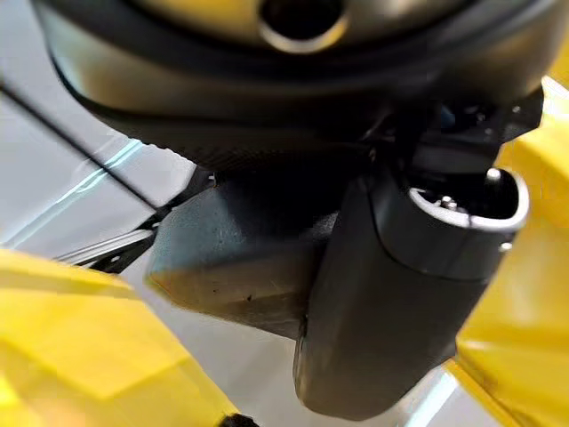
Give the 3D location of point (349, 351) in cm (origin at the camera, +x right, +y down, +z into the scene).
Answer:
(1.4, 3.4, 7.3)

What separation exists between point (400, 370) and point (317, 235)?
4.3cm

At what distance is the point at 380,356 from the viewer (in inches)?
2.85

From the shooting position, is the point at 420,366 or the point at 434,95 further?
the point at 420,366

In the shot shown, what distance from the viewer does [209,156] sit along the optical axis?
6.8cm

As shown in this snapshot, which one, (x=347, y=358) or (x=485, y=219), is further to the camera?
(x=347, y=358)

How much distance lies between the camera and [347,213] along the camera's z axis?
63mm

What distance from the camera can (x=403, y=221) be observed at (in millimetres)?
54

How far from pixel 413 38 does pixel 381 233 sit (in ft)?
0.112

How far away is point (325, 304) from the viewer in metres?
0.072

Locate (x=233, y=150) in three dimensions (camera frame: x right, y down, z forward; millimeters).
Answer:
(-15, -17, 62)

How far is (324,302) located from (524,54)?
0.064 m

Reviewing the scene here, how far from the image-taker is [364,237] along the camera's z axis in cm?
5.9

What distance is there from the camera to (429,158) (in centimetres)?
5.4

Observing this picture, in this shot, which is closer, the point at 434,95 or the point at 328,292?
the point at 434,95

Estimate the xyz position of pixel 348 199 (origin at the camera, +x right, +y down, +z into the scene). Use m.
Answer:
(0.012, -0.006, 0.063)

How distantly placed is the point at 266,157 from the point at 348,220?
0.026 meters

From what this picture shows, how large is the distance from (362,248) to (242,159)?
0.037 meters

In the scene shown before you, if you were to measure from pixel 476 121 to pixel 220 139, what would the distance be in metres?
0.050

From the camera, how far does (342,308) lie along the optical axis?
0.068 m

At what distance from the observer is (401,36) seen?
0.141 feet
